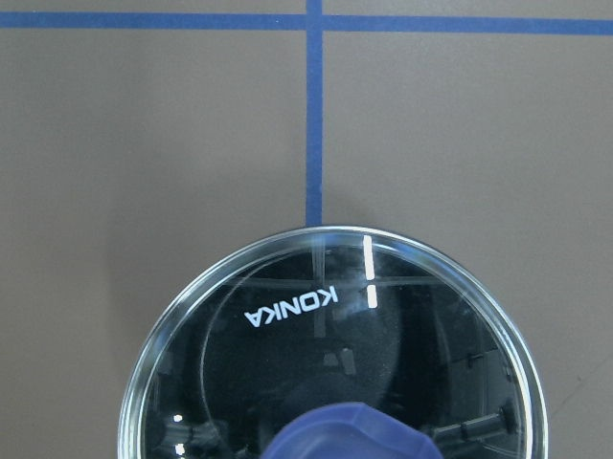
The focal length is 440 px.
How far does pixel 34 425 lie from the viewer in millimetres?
266

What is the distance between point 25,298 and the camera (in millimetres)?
267

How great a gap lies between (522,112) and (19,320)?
335mm

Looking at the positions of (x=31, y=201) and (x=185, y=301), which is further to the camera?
(x=31, y=201)

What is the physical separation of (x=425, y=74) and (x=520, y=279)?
0.142m

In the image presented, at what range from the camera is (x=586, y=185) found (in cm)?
28.0

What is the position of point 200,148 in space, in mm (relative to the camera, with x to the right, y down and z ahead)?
(-65, -51, 273)

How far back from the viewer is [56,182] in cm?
26.9

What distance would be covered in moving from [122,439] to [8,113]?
20.5 centimetres

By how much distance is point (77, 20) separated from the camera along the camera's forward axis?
0.892ft

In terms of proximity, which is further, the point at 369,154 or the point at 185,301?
the point at 369,154

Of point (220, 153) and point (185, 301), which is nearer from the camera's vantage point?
point (185, 301)

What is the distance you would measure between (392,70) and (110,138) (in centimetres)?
17.8

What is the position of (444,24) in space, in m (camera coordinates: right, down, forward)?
(0.087, -0.130, 0.279)

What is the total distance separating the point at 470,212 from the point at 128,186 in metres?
0.211

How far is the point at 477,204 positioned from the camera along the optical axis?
278mm

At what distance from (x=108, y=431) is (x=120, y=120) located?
0.189 meters

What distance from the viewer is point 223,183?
10.73 inches

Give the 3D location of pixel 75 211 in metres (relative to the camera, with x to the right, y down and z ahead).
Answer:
(-0.140, -0.012, 0.269)

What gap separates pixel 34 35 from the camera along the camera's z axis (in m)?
0.271

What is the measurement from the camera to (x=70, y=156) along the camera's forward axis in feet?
0.886
